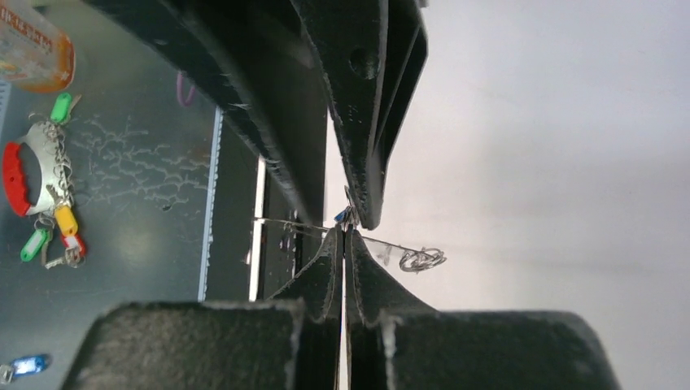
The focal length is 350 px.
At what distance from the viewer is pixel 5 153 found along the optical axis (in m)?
0.516

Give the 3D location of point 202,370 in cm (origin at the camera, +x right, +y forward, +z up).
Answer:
(-1.2, 2.9, -1.5)

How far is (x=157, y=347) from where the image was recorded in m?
0.031

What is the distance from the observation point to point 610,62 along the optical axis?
1.639 ft

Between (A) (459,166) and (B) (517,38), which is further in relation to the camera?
(B) (517,38)

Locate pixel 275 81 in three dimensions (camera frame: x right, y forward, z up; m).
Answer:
(-0.025, 0.118, 0.038)

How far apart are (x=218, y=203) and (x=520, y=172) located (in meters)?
0.418

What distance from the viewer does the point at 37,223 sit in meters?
0.493

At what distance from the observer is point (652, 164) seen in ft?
1.538

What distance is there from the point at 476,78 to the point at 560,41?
13.8 centimetres

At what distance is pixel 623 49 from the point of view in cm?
50.2

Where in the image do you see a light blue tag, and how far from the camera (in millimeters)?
(25, 366), 455 millimeters

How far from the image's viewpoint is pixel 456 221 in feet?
1.543

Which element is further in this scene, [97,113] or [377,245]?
[97,113]

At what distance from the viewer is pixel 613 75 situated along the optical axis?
495 mm

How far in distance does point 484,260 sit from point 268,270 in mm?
285

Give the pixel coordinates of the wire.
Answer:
[393,246]

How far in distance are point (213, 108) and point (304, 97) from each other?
425 mm

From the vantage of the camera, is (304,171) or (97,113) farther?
(97,113)
